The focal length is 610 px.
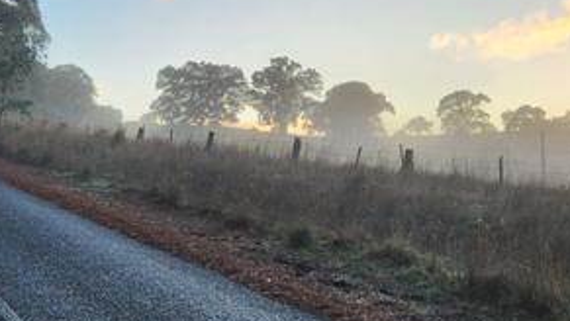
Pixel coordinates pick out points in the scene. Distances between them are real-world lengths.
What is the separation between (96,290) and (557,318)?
16.4ft

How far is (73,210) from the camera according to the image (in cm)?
1180

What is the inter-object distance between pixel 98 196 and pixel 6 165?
7.06 meters

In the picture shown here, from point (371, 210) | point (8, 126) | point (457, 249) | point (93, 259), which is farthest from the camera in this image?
point (8, 126)

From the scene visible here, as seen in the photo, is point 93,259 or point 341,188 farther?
point 341,188

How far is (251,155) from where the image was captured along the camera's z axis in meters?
22.3

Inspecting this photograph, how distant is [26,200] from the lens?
12369 millimetres

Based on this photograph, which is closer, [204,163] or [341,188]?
[341,188]

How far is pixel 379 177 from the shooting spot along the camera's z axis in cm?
1829

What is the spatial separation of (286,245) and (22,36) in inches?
2281

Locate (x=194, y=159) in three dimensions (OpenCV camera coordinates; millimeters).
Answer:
(-2955, -16, 19509)

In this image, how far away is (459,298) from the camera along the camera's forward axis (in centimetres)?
762

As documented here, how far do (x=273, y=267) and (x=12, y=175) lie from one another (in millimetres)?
10957

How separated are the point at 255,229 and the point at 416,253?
3.12m

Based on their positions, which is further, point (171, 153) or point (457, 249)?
point (171, 153)

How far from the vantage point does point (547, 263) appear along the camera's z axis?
8.80m

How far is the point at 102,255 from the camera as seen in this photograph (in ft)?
26.2

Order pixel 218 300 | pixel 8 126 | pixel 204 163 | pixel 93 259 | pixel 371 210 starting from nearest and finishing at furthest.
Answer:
1. pixel 218 300
2. pixel 93 259
3. pixel 371 210
4. pixel 204 163
5. pixel 8 126

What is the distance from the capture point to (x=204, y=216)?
12.4 meters

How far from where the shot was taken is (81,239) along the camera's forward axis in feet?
29.0

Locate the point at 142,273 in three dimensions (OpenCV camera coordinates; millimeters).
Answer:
(-1751, 1374, 7262)

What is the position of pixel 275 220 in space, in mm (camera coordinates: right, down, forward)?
(-217, 1167, 11755)

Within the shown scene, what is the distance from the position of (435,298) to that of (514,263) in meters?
1.50
